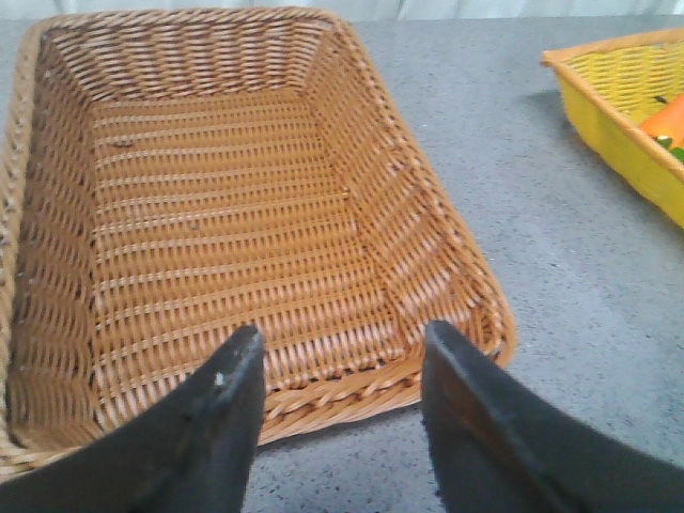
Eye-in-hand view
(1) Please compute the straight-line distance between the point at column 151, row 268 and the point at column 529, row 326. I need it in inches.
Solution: ~9.5 in
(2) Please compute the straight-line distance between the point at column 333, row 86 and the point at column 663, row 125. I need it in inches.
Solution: ~11.1 in
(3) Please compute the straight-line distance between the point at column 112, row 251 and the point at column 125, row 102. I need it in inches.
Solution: ~5.9 in
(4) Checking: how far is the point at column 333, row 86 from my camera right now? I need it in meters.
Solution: ~0.419 m
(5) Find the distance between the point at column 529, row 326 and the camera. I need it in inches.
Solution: ~13.7 in
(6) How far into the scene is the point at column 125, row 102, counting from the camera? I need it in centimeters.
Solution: ~41.2 cm
